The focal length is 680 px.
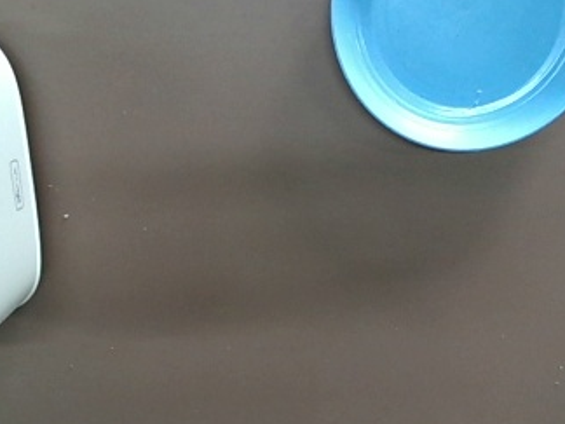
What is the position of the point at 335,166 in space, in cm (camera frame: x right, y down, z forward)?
(4.2, -3.5, 53.6)

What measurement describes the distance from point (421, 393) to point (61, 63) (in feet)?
1.331

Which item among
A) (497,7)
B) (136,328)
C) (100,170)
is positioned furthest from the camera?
(136,328)

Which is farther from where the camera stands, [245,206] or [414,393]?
[414,393]

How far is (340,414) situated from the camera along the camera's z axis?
1.969 ft

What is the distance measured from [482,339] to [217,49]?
1.064ft

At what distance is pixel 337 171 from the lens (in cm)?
53.7

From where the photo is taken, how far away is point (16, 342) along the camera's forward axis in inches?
23.24

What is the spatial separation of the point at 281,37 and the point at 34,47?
188 mm

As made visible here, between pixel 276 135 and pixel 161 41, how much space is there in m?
0.111

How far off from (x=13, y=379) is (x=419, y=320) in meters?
0.367

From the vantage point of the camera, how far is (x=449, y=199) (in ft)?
1.773

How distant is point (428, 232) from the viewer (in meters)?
0.548

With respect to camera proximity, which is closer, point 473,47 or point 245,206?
point 473,47

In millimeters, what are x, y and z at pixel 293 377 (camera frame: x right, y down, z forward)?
(10, 147, 591)

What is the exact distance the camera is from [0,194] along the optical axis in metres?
0.477

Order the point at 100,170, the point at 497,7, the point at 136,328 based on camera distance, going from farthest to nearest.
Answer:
the point at 136,328 > the point at 100,170 > the point at 497,7

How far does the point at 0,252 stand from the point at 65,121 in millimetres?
118

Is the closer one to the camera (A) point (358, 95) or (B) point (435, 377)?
(A) point (358, 95)

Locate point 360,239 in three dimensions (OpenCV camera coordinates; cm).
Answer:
(6.3, 2.3, 55.3)

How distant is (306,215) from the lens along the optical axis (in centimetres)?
54.8

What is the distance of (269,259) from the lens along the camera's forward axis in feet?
1.836

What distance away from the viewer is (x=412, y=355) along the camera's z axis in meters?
0.581
